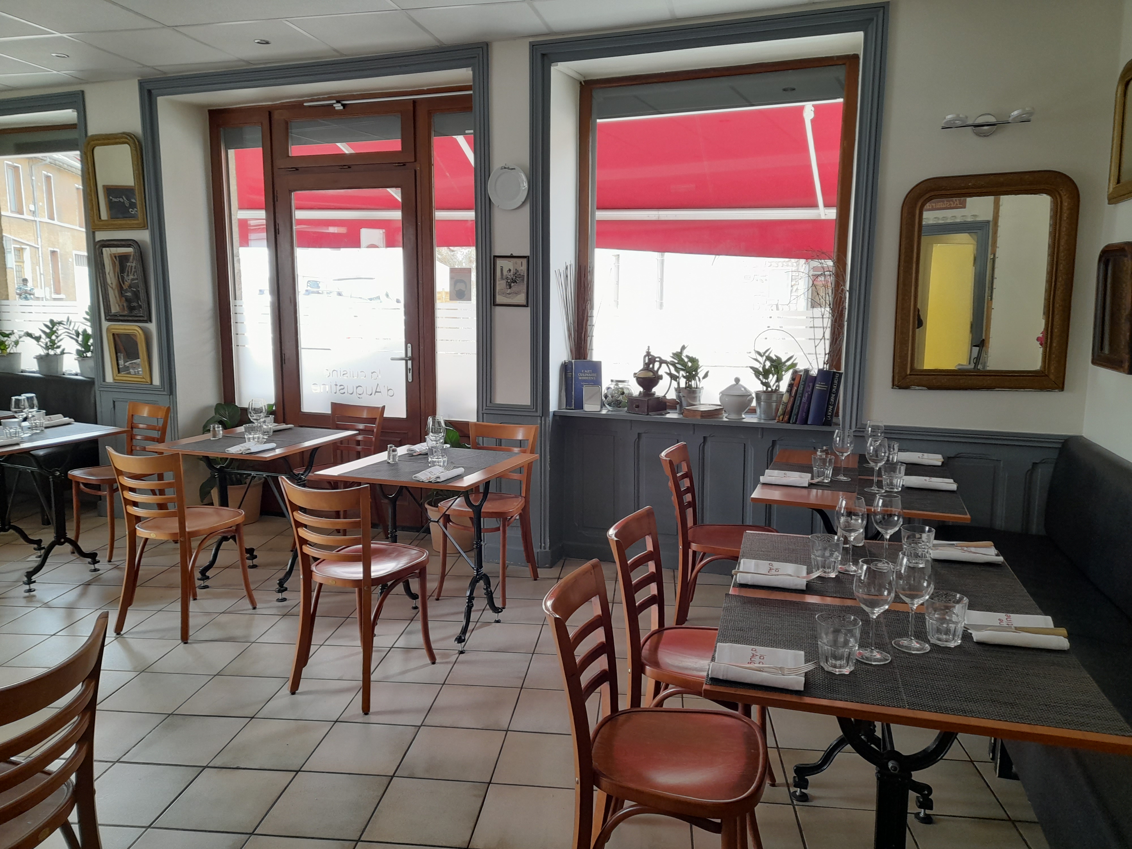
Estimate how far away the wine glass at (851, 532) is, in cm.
217.8
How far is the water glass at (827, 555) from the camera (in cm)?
214.3
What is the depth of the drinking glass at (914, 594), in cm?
170.1
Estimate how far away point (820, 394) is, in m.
3.99
